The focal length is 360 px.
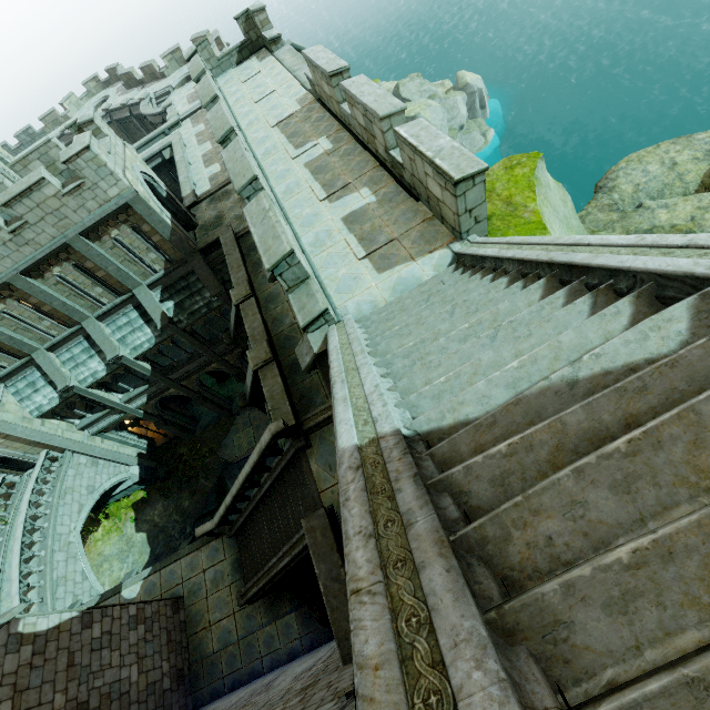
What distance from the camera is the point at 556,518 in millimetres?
1698

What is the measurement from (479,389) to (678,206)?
38.8ft

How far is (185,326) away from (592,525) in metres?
20.4

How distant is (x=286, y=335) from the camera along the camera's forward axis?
541 inches

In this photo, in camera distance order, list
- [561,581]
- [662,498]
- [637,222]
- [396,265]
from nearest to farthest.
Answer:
[561,581]
[662,498]
[396,265]
[637,222]

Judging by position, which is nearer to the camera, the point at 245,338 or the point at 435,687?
the point at 435,687

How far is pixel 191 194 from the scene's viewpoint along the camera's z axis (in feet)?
69.9

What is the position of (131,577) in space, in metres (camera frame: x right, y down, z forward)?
(-9.98, 9.93, 15.84)

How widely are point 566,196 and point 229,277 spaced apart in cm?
1526

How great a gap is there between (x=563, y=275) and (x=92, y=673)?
51.6 feet

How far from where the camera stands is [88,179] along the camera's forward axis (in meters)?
13.8

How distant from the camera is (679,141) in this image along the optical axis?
11.7 metres

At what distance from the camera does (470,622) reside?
134 cm

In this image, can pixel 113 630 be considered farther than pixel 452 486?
Yes

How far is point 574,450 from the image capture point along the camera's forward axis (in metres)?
2.03

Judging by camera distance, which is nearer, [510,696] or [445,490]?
[510,696]

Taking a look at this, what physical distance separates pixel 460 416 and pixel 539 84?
63.3 m

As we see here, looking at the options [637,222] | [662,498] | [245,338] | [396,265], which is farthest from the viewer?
[245,338]

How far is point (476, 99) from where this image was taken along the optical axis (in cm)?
3897

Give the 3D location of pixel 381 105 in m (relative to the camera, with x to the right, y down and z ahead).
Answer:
(0.56, -5.31, 7.57)

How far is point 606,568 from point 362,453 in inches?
64.1

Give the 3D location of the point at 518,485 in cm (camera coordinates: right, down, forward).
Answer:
(94, 75, 204)

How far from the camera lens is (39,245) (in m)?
14.8
